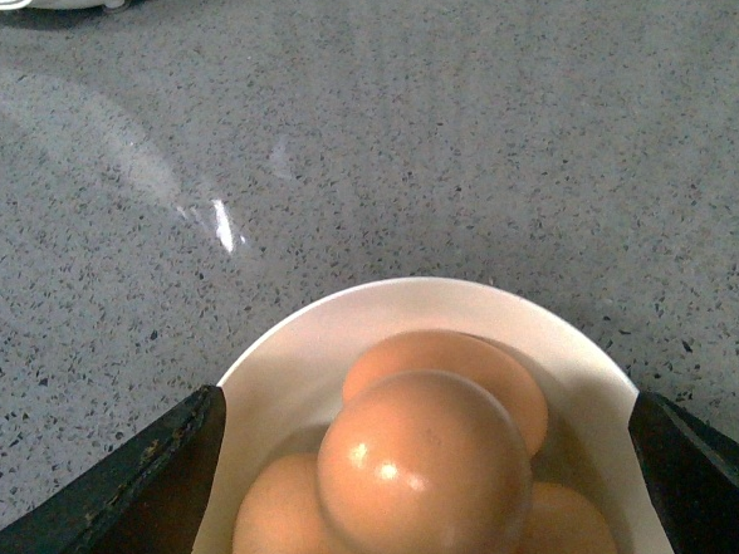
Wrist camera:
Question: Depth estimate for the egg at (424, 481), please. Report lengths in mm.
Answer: approx. 82 mm

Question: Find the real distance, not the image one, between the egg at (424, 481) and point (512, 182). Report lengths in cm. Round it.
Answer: approx. 17 cm

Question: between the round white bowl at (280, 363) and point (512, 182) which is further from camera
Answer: point (512, 182)

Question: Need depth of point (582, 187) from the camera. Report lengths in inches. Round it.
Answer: approx. 8 in

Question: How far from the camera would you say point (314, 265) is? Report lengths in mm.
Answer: approx. 206 mm

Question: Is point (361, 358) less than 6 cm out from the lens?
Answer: no

